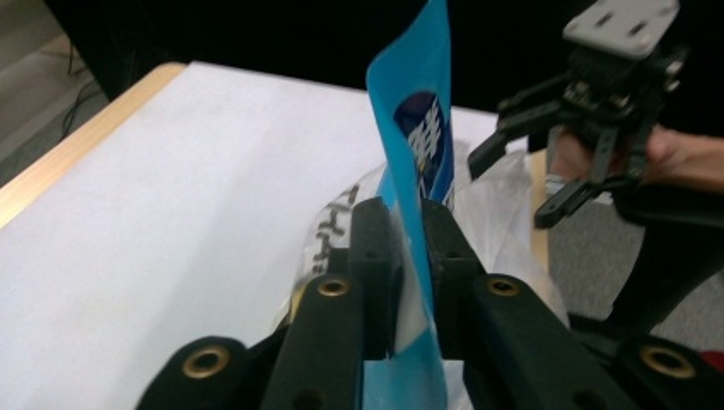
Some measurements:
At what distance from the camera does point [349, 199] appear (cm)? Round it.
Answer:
About 30 cm from the camera.
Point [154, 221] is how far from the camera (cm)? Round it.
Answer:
Point [154, 221] sits about 37 cm away.
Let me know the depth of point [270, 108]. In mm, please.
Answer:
Roughly 491 mm from the viewpoint.
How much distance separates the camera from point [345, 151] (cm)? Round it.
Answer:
It's roughly 44 cm from the lens.
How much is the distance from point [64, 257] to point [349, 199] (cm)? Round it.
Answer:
Around 27 cm, point to point.
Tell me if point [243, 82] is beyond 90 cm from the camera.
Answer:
No.
